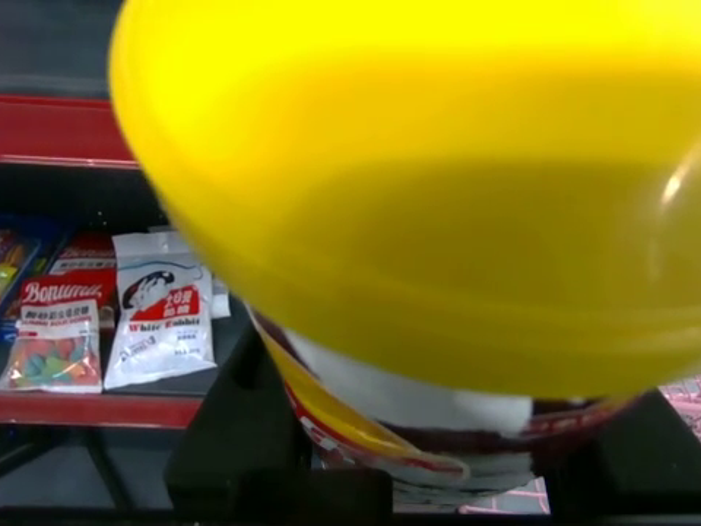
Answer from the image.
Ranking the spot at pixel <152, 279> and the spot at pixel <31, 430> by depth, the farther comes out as the spot at pixel <31, 430>.
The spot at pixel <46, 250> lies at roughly 29.0in from the camera.
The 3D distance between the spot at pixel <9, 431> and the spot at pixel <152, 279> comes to 21.7in.
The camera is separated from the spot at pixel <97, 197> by 29.5in.
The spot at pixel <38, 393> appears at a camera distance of 24.2in.
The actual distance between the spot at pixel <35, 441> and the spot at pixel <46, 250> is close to 17.0in.
